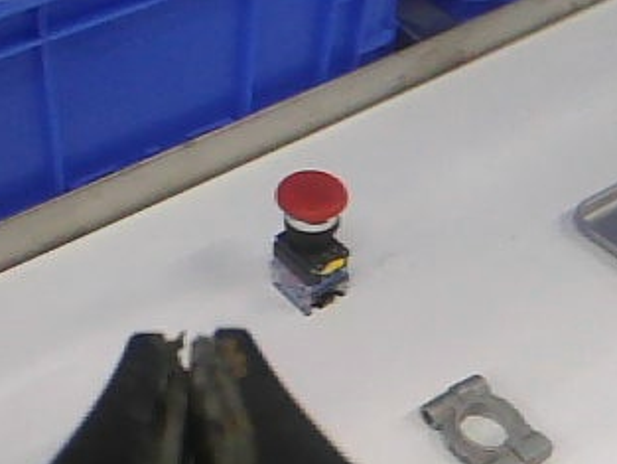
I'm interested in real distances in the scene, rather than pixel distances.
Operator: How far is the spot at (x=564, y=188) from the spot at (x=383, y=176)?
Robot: roughly 4.4 in
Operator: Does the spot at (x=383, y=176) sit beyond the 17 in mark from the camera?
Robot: yes
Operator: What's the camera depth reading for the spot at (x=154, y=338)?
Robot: Roughly 4.9 in.
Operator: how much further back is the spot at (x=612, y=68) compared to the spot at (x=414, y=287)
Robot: About 6.5 in.
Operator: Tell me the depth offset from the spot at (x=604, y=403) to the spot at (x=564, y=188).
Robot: by 4.8 in
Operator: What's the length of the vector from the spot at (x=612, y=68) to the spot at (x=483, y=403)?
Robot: ~13.4 in
